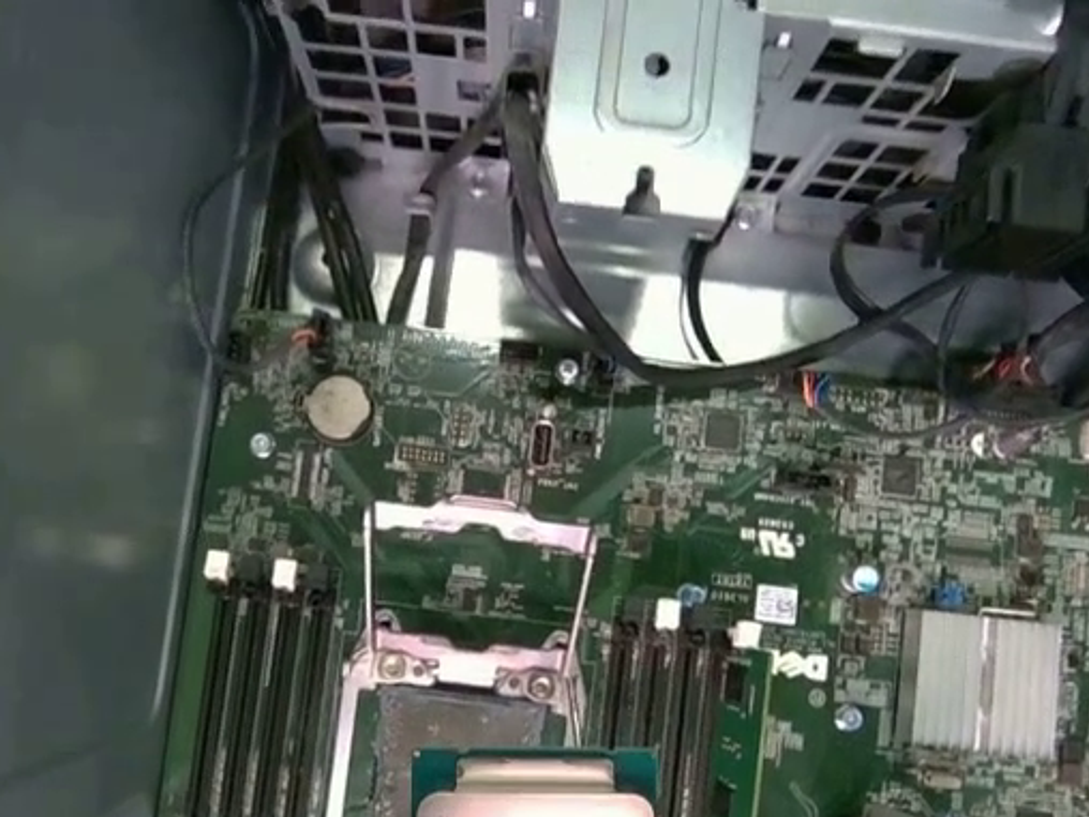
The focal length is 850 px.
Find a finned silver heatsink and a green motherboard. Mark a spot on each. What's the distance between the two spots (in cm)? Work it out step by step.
Finned silver heatsink: at (982, 674), depth ≈ 25.5 cm
Green motherboard: at (734, 642), depth ≈ 24.9 cm
Gap across the image ≈ 7.8 cm
Depth gap = 25.5 - 24.9 = 0.6 cm
Straight-line distance = √(gap across the image² + depth gap²) = √(7.8² + 0.6²) = 7.8 cm
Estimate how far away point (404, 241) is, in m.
0.297
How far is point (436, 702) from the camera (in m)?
0.263
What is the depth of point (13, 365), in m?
0.159
